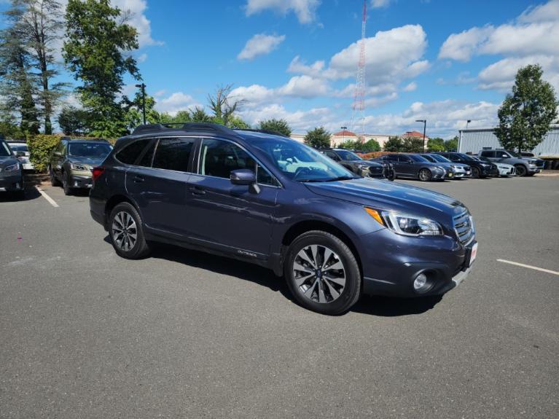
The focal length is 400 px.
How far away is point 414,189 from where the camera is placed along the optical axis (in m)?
4.34

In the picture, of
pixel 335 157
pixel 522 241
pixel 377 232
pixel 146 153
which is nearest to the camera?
pixel 377 232

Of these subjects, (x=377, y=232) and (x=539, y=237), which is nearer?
(x=377, y=232)

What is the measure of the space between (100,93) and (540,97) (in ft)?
135

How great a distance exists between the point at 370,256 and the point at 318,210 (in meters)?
0.60

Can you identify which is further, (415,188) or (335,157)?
(335,157)

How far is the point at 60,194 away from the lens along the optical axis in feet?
39.3

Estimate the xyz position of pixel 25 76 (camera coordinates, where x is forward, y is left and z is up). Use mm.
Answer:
(31062, 19864, 10446)

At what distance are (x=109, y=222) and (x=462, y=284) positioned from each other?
4.56 metres

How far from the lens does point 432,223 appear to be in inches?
134

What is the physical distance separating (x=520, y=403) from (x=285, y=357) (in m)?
1.51

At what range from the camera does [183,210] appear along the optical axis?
4551 mm

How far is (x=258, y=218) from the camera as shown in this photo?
155 inches

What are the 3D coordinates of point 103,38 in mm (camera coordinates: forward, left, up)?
(36031, 15957, 15494)

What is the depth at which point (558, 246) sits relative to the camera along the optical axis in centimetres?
660

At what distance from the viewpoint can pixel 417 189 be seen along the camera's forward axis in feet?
14.5

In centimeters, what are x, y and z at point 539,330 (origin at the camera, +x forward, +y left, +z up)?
(342, -224, -104)

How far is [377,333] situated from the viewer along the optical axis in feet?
10.9

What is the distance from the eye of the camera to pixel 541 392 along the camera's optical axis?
8.31 feet

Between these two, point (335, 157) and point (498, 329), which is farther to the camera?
point (335, 157)

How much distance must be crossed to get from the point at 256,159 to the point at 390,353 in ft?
7.26

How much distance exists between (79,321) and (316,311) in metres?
2.10

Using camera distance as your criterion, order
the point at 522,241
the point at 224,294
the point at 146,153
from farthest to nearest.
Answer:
the point at 522,241, the point at 146,153, the point at 224,294
